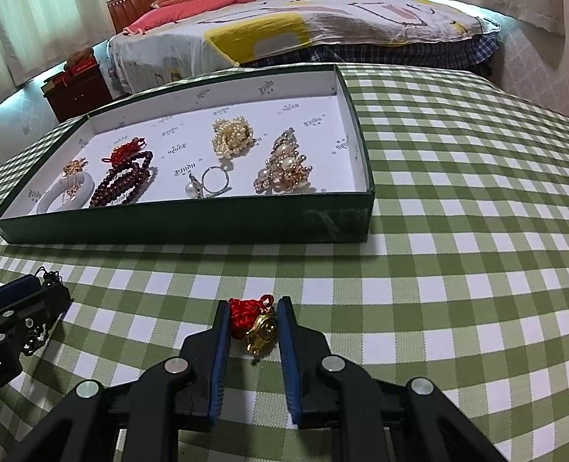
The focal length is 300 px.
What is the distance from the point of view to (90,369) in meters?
0.12

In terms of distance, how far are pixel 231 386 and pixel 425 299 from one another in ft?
0.32

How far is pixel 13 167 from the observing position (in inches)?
14.42

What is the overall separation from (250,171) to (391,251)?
11.5 centimetres

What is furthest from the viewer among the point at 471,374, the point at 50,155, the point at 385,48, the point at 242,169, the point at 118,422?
the point at 385,48

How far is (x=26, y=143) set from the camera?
5.525ft

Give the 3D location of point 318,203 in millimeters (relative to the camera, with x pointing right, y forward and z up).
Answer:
(16, 133, 13)

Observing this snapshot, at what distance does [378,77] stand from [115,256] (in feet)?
1.08

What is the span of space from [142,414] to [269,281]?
0.10 meters

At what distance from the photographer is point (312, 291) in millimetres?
139

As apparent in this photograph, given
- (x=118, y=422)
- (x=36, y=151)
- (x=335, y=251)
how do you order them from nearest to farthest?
(x=118, y=422) → (x=335, y=251) → (x=36, y=151)

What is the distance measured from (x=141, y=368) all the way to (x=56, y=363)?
0.06m

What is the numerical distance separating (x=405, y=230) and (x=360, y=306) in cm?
5.5

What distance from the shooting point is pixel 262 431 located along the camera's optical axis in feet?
0.32

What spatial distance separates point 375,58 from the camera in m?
0.65

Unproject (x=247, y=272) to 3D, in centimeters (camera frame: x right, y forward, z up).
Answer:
(-1.9, 15.1, -2.2)

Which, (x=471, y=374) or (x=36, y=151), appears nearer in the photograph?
(x=471, y=374)

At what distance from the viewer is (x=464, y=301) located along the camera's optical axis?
0.12 m

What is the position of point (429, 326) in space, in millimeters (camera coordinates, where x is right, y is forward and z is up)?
(67, 117, -42)

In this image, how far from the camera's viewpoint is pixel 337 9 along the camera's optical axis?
25.00 inches

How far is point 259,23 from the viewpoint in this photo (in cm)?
46.5

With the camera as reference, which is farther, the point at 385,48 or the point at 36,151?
the point at 385,48

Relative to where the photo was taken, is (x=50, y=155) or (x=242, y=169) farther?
(x=50, y=155)
